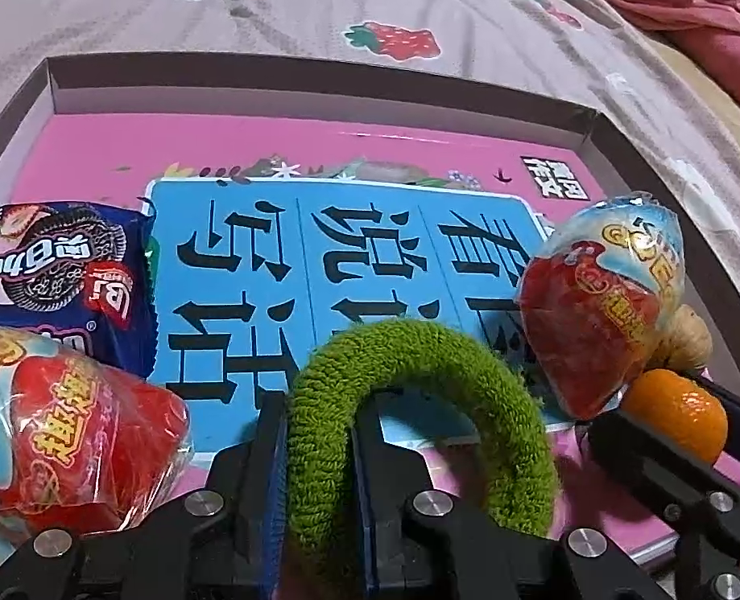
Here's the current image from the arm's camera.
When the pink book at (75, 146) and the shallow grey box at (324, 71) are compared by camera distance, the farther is the shallow grey box.
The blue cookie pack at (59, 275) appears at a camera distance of 11.3 cm.
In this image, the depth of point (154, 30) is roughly 25.2 cm.
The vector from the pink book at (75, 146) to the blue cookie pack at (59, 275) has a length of 10.0 cm.
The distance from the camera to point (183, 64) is 19.8 cm.
